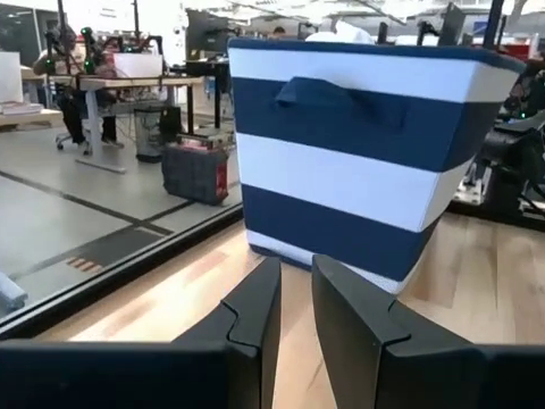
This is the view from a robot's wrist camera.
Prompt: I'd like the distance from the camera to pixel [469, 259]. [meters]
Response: 0.511 m

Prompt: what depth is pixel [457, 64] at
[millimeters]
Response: 303 mm

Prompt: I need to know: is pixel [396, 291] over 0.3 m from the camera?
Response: yes

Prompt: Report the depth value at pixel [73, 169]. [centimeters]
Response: 346.5 cm

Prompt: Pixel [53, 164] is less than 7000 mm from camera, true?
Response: yes

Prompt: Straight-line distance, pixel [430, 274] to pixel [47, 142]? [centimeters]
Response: 501.3 cm

